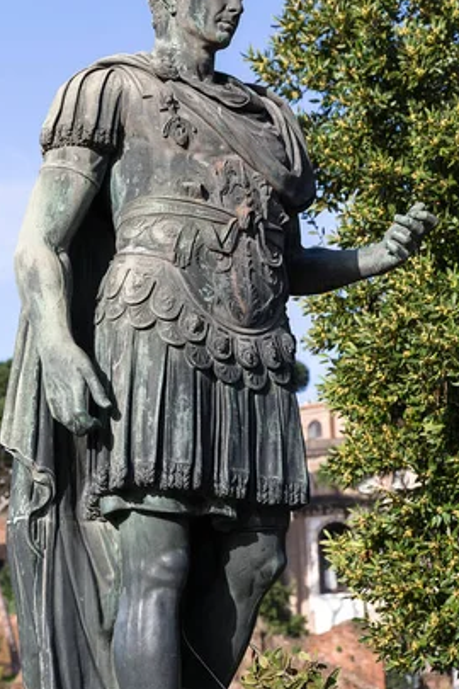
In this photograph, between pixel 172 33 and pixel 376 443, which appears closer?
pixel 172 33

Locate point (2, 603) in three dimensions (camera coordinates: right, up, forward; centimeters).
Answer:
(-692, -787, 4543)

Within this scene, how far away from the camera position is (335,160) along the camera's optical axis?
1044 cm

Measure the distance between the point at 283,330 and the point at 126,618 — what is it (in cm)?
80

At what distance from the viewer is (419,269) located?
987cm

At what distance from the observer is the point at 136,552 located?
3.45 meters

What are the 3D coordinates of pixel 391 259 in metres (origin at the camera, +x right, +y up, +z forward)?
(0.42, 0.22, 3.90)

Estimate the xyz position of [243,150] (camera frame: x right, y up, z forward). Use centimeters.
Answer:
(4, 48, 376)

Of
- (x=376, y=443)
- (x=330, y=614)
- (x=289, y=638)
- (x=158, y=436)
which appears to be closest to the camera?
(x=158, y=436)

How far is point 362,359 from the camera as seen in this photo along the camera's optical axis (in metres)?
9.93

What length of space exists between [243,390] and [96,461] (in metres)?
0.39

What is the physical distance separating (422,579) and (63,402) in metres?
6.77

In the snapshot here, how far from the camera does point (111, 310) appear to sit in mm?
3575

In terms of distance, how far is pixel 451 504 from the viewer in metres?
9.89

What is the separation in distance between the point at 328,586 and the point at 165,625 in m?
45.3

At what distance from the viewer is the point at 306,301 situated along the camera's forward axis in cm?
1072

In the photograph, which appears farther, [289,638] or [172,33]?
[289,638]

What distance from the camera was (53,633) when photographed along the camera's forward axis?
350 centimetres

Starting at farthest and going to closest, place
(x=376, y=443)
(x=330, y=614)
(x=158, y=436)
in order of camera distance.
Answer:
(x=330, y=614) > (x=376, y=443) > (x=158, y=436)

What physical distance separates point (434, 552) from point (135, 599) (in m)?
6.69

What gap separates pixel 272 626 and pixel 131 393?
3811cm

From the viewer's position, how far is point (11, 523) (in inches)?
141

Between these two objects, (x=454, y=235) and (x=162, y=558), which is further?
(x=454, y=235)
